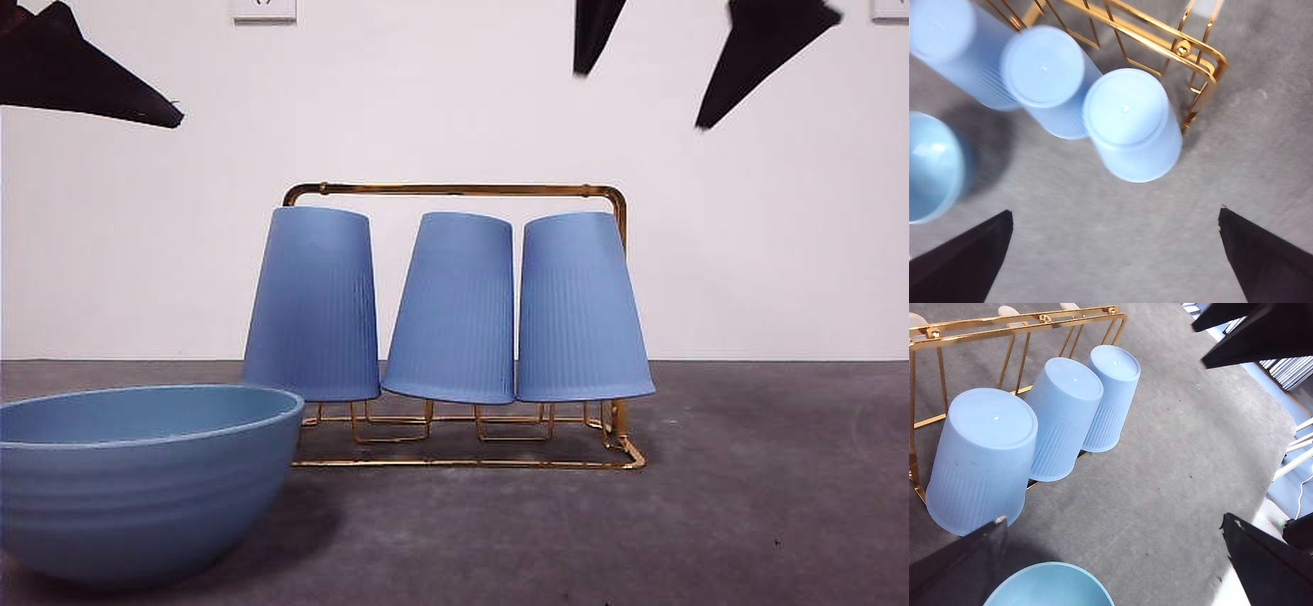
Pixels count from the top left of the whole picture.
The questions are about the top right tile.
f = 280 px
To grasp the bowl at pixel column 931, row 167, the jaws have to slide left.
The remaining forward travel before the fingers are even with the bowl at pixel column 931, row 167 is 0.22 m.
